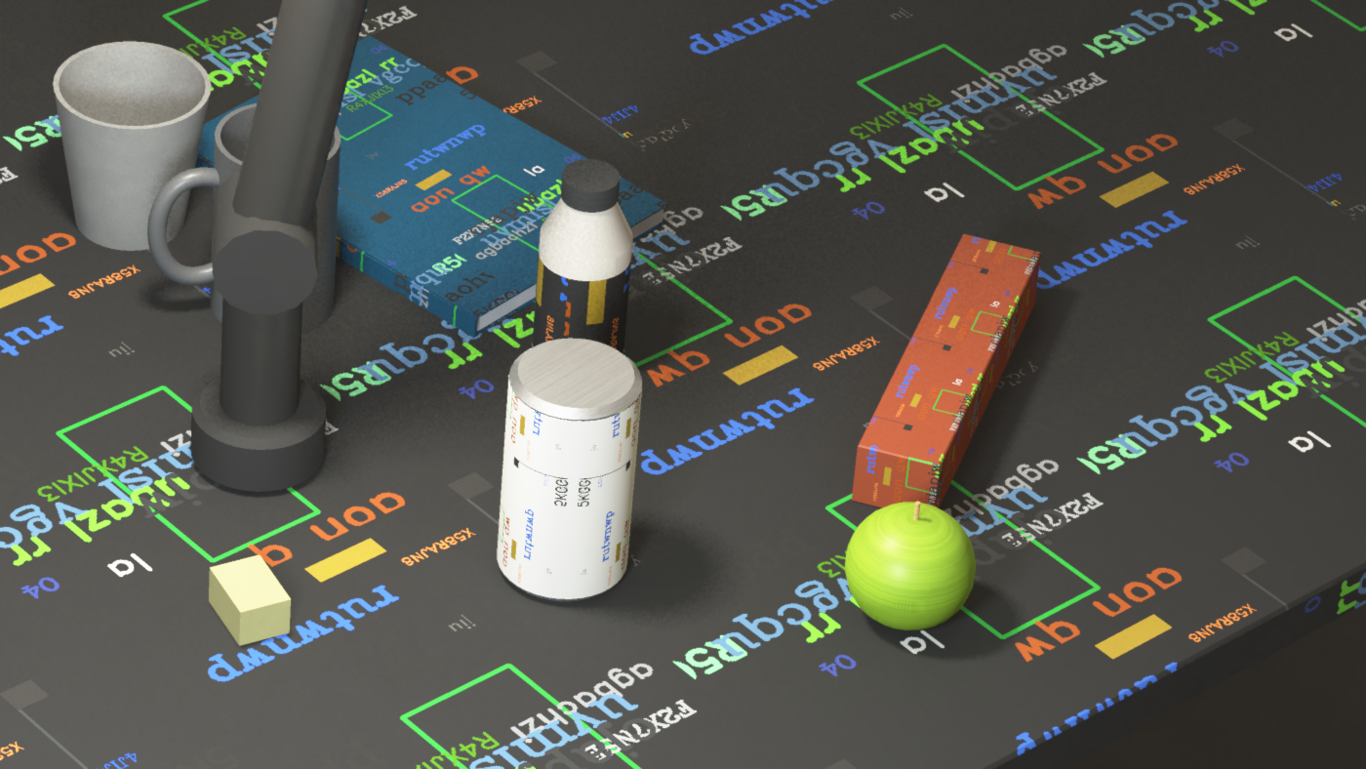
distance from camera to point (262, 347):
288 centimeters.
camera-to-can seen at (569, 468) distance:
281 centimeters.
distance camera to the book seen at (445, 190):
313 centimeters.
